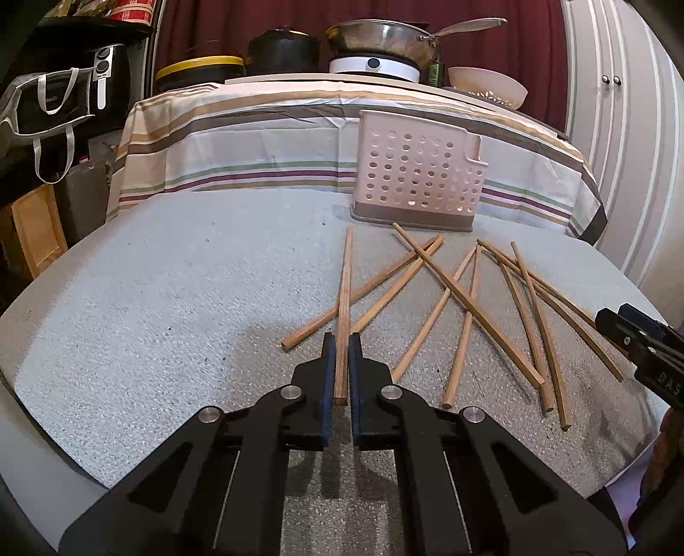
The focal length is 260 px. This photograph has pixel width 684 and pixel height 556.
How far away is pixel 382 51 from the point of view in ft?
1.514

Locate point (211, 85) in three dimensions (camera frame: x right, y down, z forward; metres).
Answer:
(-0.328, -0.480, 0.474)

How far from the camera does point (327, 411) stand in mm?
69

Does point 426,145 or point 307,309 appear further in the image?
point 426,145

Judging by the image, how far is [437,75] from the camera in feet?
2.233

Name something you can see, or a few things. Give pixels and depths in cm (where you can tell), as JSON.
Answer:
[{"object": "bag", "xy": [46, 111]}, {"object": "burner", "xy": [390, 67], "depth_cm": 47.9}, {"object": "mat", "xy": [170, 299], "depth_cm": 17.9}, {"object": "pale pink perforated utensil holder", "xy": [417, 170], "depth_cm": 30.8}, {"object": "striped cloth", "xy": [256, 141], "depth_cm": 48.5}, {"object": "bowl", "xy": [487, 86], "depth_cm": 44.3}]

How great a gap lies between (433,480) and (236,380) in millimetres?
120

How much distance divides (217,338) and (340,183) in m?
0.442

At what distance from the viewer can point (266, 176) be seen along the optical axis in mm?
526

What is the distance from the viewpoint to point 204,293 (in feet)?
0.622

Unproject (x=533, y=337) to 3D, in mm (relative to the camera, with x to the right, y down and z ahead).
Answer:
(153, 49, 166)

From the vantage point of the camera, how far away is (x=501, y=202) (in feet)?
1.668

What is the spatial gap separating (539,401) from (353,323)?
0.142 m

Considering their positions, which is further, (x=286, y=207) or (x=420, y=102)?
(x=420, y=102)

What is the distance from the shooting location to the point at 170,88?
19.00 inches

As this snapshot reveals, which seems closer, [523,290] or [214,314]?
[214,314]

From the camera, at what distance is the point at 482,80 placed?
1.439 feet
